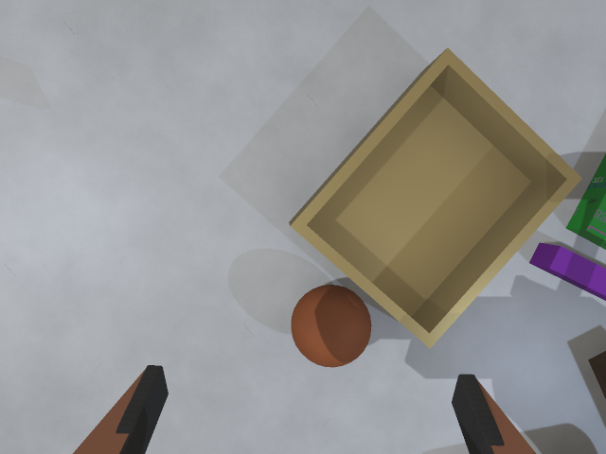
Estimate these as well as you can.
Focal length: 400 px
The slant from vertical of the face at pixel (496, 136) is 0 deg.
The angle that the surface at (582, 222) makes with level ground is 90 deg.
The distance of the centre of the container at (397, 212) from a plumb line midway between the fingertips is 11.5 cm.
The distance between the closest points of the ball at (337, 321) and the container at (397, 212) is 0.6 cm.
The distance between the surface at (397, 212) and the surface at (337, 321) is 9.8 cm.
